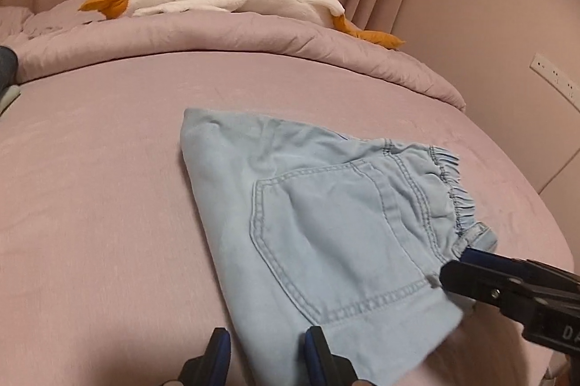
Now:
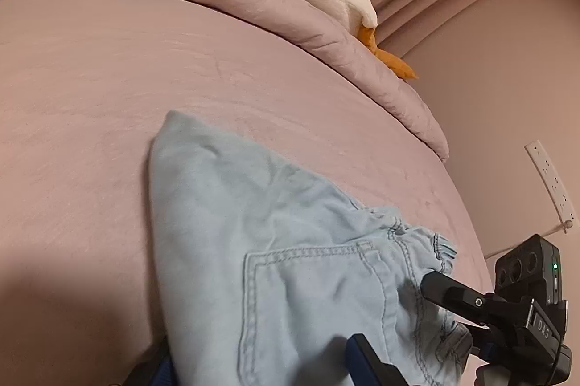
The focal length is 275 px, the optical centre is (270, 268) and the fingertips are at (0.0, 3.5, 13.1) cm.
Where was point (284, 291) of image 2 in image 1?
[288, 199]
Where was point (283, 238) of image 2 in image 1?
[283, 167]
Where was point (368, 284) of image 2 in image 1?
[361, 184]
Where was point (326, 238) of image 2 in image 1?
[322, 164]
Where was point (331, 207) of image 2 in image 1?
[323, 142]
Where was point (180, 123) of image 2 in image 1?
[193, 113]
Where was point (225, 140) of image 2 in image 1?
[223, 115]
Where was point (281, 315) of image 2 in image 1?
[288, 214]
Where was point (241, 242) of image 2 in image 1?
[250, 173]
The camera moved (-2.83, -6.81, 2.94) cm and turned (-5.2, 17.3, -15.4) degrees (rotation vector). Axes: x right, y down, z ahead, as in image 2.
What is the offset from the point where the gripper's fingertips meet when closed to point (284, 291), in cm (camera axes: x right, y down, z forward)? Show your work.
Match in image 1: (288, 199)
Lens distortion: small
Without the rotation = (288, 199) rotated by (5.2, -17.3, 15.4) degrees = (226, 167)
Shift in y = 167 - 291 = -124 px
Pixels from centre = 167 - 268 = -101 px
Depth = (focal length * move down - pixels from centre * move ahead) / shift = (275 * (-6.81) - (-101) * 2.94) / (-124) = (-1872.75 - (-296.94)) / (-124) = -1575.81 / (-124) = 12.7 cm
Right of the camera = (x - centre x) * depth / focal length = (284 - 270) * 12.7 / 275 = 0.6 cm
Down from the camera = (y - centre y) * depth / focal length = (291 - 268) * 12.7 / 275 = 1.1 cm
From the fingertips = (right, down, depth) - fingertips = (0.6, 1.1, 12.7) - (0.0, 3.5, 13.1) = (0.6, -2.4, -0.4) cm
Between the fingers? no
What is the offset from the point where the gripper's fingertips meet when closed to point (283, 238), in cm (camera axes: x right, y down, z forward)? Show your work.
Match in image 1: (283, 167)
Lens distortion: small
Without the rotation = (283, 167) rotated by (5.2, -17.3, 15.4) degrees = (230, 132)
Shift in y = 132 - 238 = -106 px
Pixels from centre = 132 - 268 = -136 px
Depth = (focal length * move down - pixels from centre * move ahead) / shift = (275 * (-6.81) - (-136) * 2.94) / (-106) = (-1872.75 - (-399.84)) / (-106) = -1472.91 / (-106) = 13.9 cm
Right of the camera = (x - centre x) * depth / focal length = (283 - 270) * 13.9 / 275 = 0.7 cm
Down from the camera = (y - centre y) * depth / focal length = (238 - 268) * 13.9 / 275 = -1.5 cm
From the fingertips = (right, down, depth) - fingertips = (0.7, -1.5, 13.9) - (0.0, 3.5, 13.1) = (0.7, -5.0, 0.8) cm
Between the fingers? no
